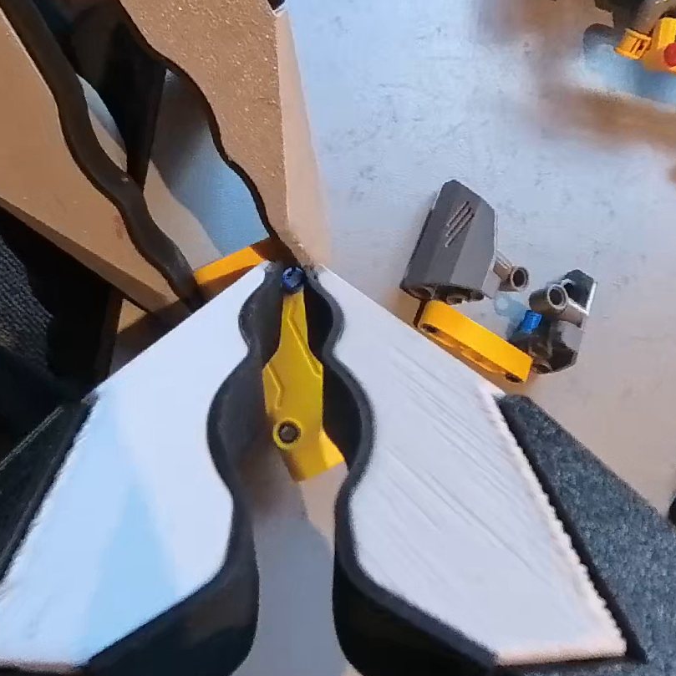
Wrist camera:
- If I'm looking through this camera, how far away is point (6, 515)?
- 75 millimeters.
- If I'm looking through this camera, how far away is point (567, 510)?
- 81 millimeters.
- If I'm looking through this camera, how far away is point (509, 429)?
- 93 millimeters.
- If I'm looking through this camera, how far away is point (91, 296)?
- 185 millimeters.
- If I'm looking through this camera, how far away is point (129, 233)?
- 143 millimeters.
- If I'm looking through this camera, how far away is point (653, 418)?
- 238 millimeters.
